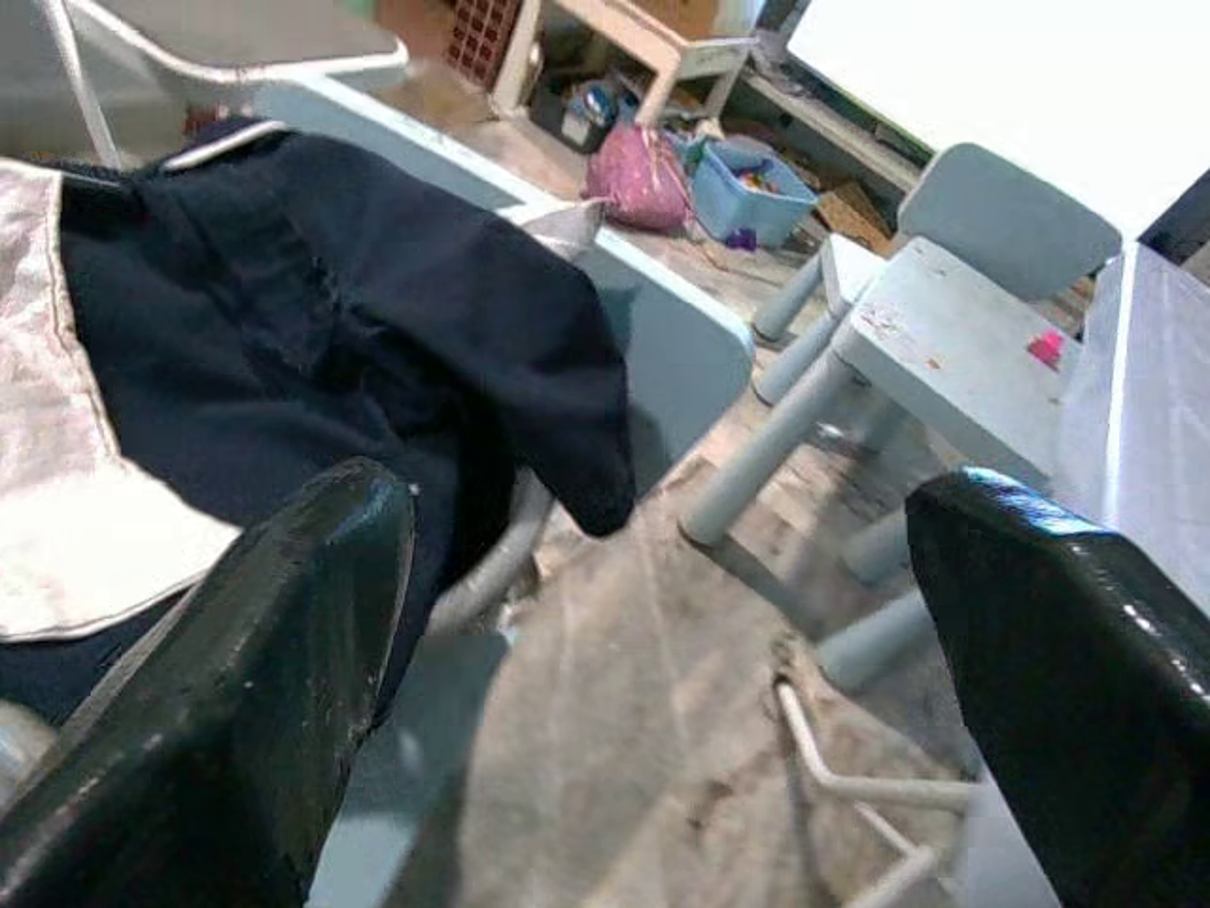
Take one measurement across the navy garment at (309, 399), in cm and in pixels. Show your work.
True size ≈ 19.7 cm
Endpoints: (203, 509), (491, 214)
Size in the image = sqrt((491 - 203)^2 + (509 - 214)^2) = 412 px
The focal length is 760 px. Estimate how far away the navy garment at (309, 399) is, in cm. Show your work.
Distance = focal length * true size / size in the image = 760 * 19.7 / 412 = 36.3 cm
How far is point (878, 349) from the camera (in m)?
0.94
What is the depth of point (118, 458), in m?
0.30
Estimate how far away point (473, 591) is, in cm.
32.7
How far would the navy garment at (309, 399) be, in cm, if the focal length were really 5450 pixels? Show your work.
Distance = focal length * true size / size in the image = 5450 * 19.7 / 412 = 260.6 cm
